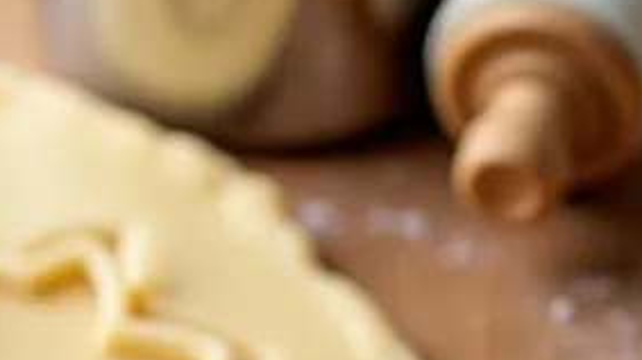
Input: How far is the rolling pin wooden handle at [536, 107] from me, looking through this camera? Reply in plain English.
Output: Maybe 0.65 meters.
